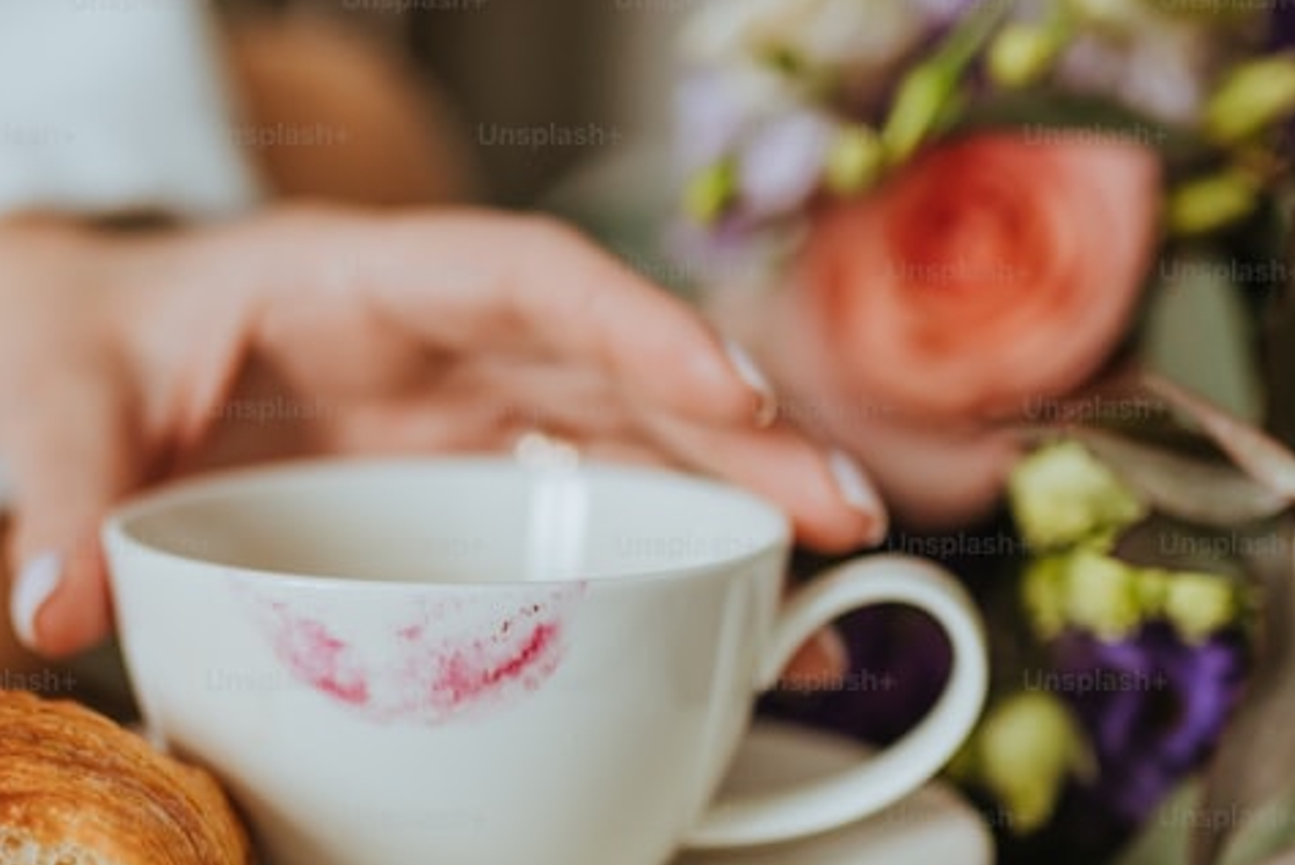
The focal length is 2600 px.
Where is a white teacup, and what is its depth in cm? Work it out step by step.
Position in the image: (489, 680)
Edge pixels: (129, 664), (980, 713)
Size in pixels = √((980 − 129)² + (713 − 664)²) = 852 px
Actual size ≈ 12.3 cm
Distance from the camera = focal length × actual size / size in pixels = 2600 × 12.3 / 852 = 37.5 cm
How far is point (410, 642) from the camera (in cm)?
35.5
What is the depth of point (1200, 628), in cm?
44.3
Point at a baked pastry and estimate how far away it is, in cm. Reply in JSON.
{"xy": [36, 828], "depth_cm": 33.3}
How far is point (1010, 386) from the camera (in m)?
0.476
